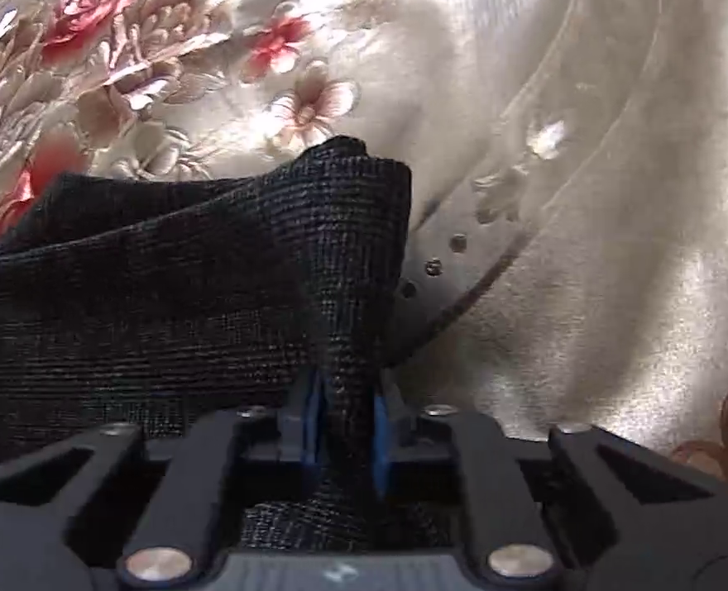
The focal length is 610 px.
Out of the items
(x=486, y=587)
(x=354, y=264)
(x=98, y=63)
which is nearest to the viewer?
(x=486, y=587)

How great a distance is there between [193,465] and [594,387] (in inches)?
4.41

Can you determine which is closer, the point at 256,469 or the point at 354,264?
the point at 256,469

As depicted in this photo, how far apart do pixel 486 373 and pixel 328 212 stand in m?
0.06

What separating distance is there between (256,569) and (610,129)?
163 millimetres

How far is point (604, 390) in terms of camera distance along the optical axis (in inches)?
5.98

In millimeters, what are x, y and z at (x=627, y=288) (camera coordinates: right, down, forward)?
(71, -1, 158)

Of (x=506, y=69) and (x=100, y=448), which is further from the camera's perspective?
(x=506, y=69)

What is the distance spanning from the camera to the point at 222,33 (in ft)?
0.86

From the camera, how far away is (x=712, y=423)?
0.14 m

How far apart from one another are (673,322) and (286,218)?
0.342ft

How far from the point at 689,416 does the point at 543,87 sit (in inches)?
4.37

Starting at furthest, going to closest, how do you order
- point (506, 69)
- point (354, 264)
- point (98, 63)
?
point (98, 63) > point (506, 69) > point (354, 264)

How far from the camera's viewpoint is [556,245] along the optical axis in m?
0.17

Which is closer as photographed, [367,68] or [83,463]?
[83,463]

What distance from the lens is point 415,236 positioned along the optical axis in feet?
0.62

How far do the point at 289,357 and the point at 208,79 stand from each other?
0.526 feet

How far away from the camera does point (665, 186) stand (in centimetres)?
16.1

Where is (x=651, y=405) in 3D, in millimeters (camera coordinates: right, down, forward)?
(73, 29, 145)

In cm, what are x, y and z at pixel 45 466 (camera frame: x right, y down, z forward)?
(-4.3, 2.4, 7.5)

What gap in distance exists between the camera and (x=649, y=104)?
170 mm

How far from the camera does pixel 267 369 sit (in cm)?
15.3

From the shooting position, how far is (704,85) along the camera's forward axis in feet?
0.54
